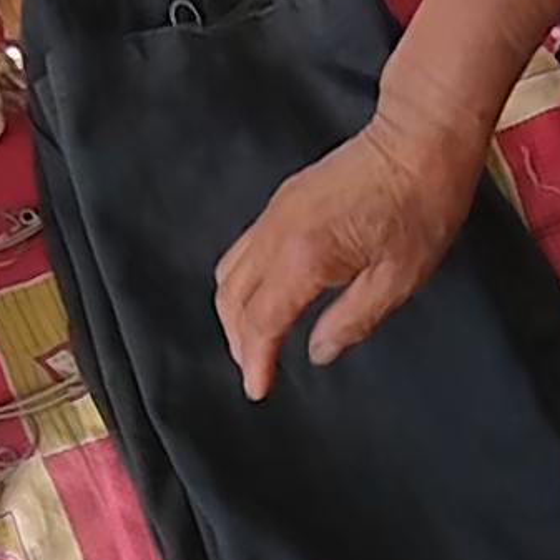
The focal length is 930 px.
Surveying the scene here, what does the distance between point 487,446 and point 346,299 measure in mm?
126

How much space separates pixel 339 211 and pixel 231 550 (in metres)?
0.19

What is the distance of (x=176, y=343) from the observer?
490 millimetres

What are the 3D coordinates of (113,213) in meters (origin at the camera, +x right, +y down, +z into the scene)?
(-0.085, -0.033, 0.492)

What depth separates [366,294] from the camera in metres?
0.40

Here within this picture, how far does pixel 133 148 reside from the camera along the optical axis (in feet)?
1.61

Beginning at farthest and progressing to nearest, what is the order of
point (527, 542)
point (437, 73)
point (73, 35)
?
point (73, 35), point (527, 542), point (437, 73)

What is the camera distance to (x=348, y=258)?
38.3cm

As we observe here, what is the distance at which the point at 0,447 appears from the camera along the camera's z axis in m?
0.51

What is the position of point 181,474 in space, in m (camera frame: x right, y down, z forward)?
(-0.050, 0.100, 0.469)

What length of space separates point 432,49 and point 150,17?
0.19 metres

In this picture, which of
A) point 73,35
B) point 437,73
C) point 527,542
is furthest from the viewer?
point 73,35

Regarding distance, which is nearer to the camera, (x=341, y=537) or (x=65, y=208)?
(x=341, y=537)

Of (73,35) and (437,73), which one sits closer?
(437,73)

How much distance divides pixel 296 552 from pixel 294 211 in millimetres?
177

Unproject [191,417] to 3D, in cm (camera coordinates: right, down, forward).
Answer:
(-4.6, 7.2, 47.7)

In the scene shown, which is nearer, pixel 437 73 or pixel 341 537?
pixel 437 73

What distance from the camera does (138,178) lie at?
0.49m

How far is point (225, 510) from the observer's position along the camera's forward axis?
46.3 cm

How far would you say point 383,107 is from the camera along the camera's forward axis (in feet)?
1.33

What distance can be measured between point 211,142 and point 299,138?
0.163 feet

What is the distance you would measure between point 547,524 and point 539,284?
0.14 metres

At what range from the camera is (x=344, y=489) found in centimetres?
46.8
